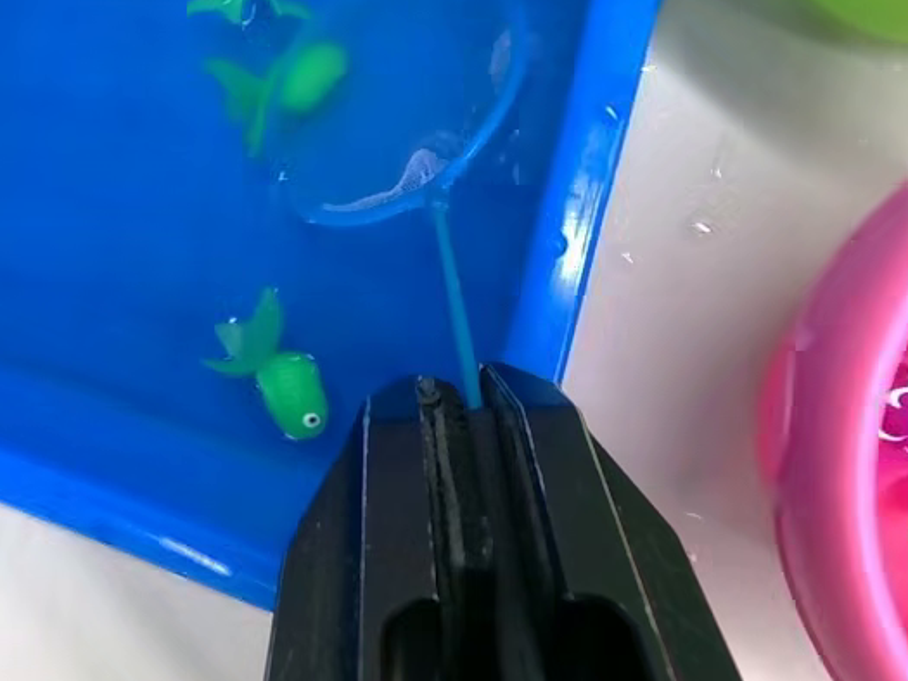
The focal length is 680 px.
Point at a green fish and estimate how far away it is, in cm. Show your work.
Location: (287, 377)
Edges: (233, 319), (318, 433)
Size in the image = sqrt((318 - 233)^2 + (433 - 319)^2) = 142 px
Real size: about 3.7 cm
Depth = focal length * real size / size in the image = 680 * 3.7 / 142 = 17.7 cm
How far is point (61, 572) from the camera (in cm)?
21.2
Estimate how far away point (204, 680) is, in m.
0.20
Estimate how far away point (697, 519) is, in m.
0.17
